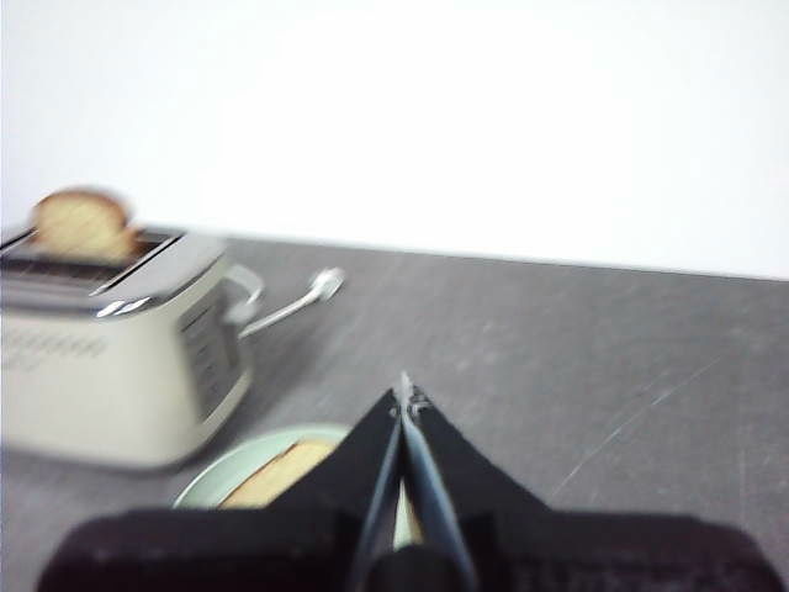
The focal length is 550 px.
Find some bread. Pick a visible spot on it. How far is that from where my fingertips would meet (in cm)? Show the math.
Where the fingertips would meet: pixel (403, 401), depth ≈ 13.4 cm
Bread: pixel (80, 225), depth ≈ 49.1 cm
Forward = object depth - fingertip depth = 49.1 - 13.4 = 35.7 cm
Right of the fingertips ≈ -28.4 cm
Down from the fingertips ≈ -8.7 cm
Distance = √(forward² + right² + down²) = √(35.7² + (-28.4)² + (-8.7)²) = 46.4 cm
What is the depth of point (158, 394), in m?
0.457
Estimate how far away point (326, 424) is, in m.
0.552
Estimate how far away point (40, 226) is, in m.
0.489
